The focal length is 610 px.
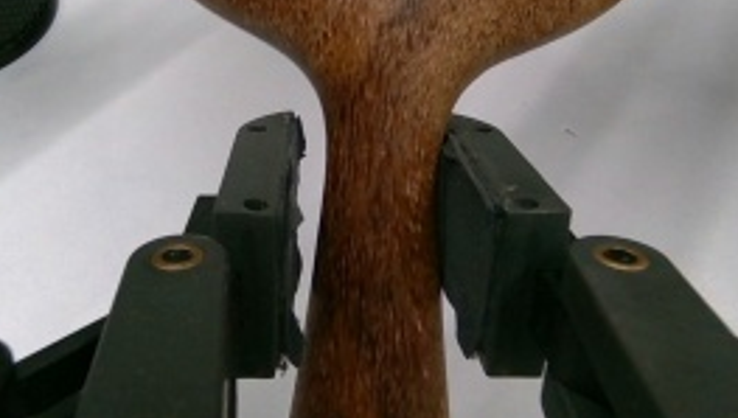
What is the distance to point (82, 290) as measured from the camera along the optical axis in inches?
6.47

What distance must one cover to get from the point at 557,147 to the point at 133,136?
14.4cm

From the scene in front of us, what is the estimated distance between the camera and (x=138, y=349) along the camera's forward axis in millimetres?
58

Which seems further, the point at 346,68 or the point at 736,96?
the point at 736,96

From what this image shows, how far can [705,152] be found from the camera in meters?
0.220

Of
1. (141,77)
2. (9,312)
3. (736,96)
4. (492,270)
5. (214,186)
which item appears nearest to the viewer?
(492,270)

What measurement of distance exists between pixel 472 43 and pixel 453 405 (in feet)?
0.328

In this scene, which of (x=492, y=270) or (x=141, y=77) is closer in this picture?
(x=492, y=270)

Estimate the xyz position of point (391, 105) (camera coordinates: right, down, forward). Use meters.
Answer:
(0.003, -0.016, 0.093)

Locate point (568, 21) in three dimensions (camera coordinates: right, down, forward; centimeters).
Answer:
(3.2, -3.1, 9.9)

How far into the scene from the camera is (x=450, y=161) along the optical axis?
0.302 feet

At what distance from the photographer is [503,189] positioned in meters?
0.083

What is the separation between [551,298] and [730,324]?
13.2 centimetres

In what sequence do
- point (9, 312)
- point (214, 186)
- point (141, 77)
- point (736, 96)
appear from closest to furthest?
point (9, 312) → point (214, 186) → point (141, 77) → point (736, 96)

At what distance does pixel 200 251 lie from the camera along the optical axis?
0.242ft

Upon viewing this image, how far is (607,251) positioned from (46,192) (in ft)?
0.540

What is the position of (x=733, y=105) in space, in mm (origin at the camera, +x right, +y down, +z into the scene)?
(136, -39, 235)

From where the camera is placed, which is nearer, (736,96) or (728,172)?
(728,172)

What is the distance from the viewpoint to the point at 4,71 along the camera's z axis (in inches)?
8.08

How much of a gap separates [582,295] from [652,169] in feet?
0.526

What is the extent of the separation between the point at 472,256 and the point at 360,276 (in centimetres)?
1.6

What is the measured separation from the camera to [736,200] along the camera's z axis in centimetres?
20.9

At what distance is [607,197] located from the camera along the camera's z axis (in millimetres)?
204
